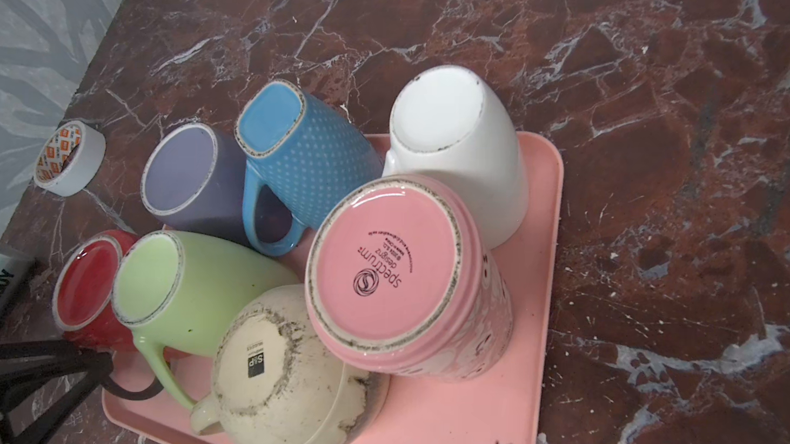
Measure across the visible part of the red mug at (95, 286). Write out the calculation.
Actual span ≈ 8.1 cm
Edge pixels: (93, 348), (97, 235)
Span in pixels = √((97 − 93)² + (348 − 235)²) = 113 px
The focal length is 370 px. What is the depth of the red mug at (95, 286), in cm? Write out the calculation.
Depth = focal length × actual span / span in pixels = 370 × 8.1 / 113 = 26.5 cm
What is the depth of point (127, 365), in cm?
34.4
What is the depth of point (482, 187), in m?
0.20
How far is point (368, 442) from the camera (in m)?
0.25
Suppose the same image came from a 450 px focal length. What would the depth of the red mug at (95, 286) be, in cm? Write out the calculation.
Depth = focal length × actual span / span in pixels = 450 × 8.1 / 113 = 32.3 cm
